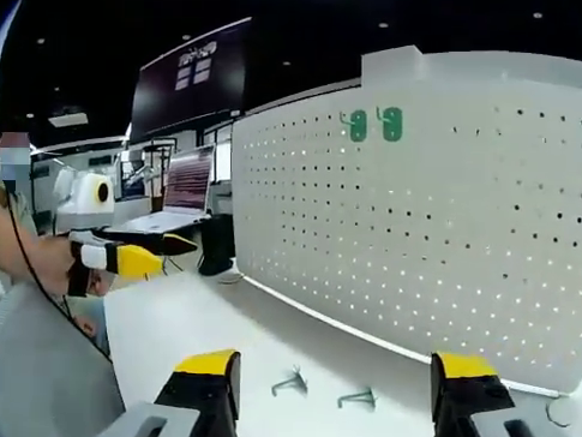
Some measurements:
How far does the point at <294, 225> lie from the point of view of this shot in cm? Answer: 43.9 centimetres
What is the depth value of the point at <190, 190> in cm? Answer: 87.1 centimetres
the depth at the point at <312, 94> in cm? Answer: 392.4 centimetres
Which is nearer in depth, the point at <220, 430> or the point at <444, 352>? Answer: the point at <220, 430>
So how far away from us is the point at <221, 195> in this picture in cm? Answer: 328.8 centimetres
